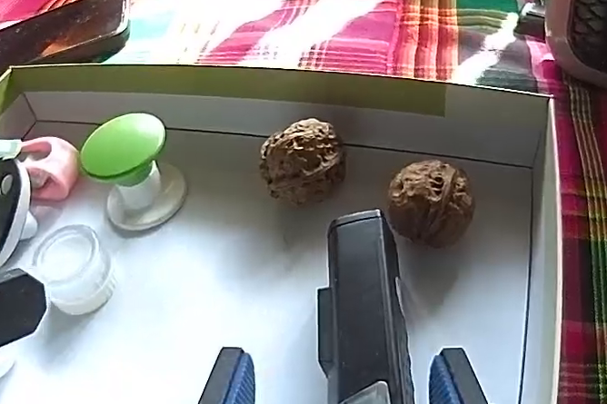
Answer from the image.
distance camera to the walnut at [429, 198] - 17 cm.
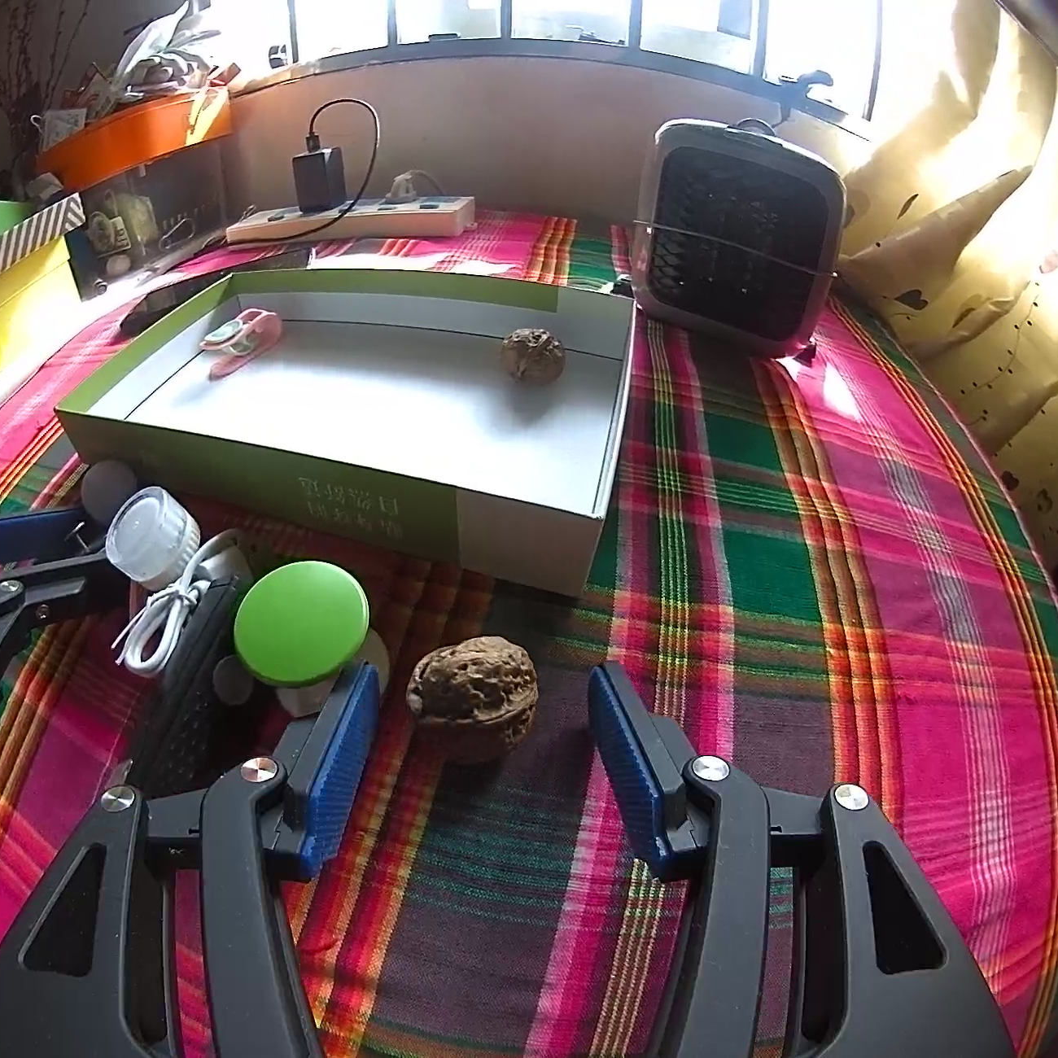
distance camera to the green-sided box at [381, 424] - 20 cm.
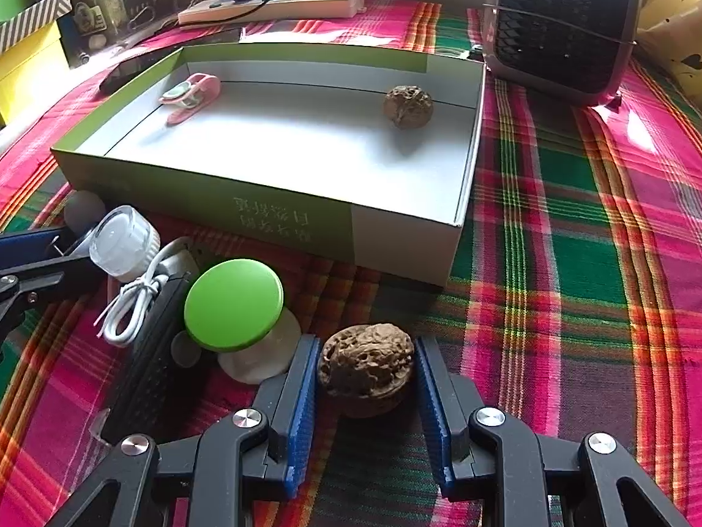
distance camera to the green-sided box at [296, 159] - 20 cm.
